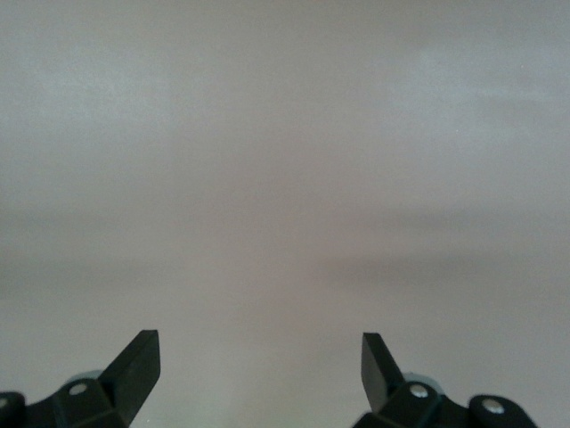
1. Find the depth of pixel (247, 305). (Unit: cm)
55.1 cm from the camera.
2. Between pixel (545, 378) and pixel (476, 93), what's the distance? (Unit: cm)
Around 50.4 cm.
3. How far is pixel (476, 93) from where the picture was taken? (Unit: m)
0.499 m or so.
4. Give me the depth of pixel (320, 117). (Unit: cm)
49.8 cm, roughly.
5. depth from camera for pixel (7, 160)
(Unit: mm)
494 mm or so.
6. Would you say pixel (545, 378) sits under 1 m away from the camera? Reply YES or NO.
YES.
